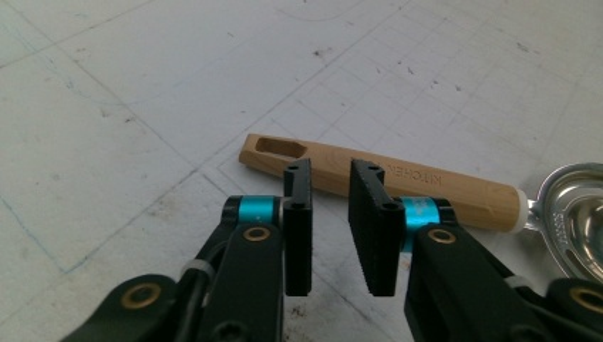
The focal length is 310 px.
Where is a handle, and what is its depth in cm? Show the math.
Position in the image: (488, 203)
Edges: (244, 147), (526, 214)
Size in pixels = √((526 - 244)² + (214 - 147)²) = 290 px
True size ≈ 12.1 cm
Depth = focal length · true size / size in pixels = 310 · 12.1 / 290 = 12.9 cm
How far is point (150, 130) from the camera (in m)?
0.153
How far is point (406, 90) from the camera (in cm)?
18.2
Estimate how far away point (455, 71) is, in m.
0.195
